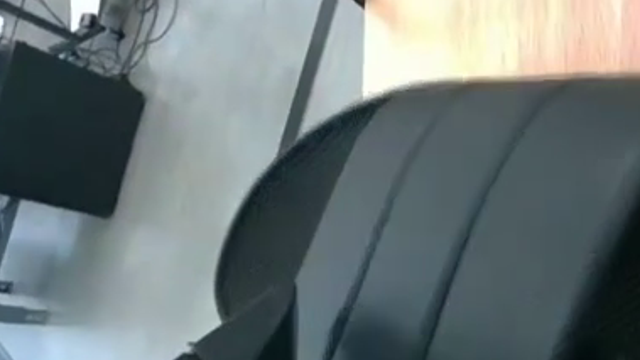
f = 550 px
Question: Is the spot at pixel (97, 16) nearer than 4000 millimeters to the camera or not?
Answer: yes

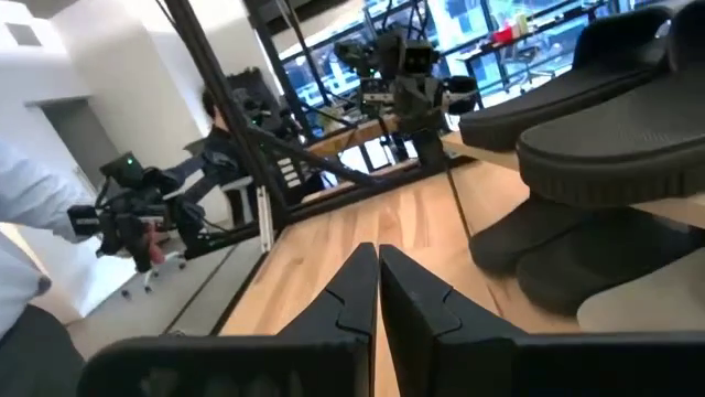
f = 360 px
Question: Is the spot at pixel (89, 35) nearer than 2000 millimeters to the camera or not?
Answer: no

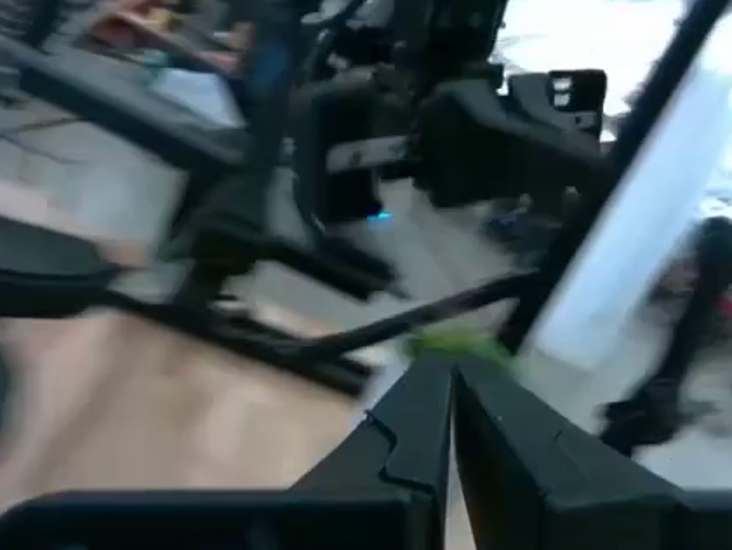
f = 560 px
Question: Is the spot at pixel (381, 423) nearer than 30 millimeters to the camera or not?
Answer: no

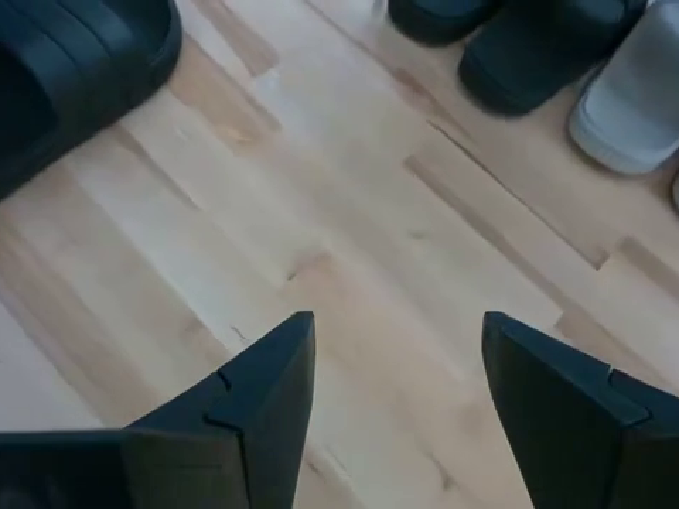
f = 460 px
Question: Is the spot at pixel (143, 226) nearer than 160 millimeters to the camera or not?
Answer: no

